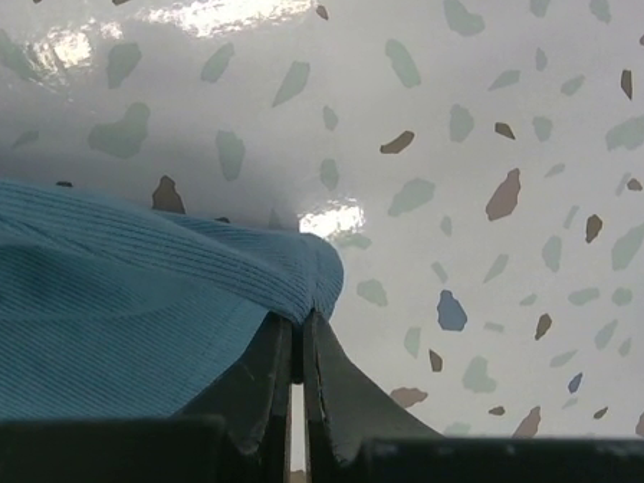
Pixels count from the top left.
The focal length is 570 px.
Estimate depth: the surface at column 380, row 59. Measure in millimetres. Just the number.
203
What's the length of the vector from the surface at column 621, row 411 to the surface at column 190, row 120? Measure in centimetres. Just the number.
25.8
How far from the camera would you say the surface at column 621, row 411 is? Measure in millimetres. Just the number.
292
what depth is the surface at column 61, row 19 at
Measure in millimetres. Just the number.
171
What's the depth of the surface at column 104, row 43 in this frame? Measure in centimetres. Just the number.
17.6
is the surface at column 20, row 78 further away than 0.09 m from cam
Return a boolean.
True
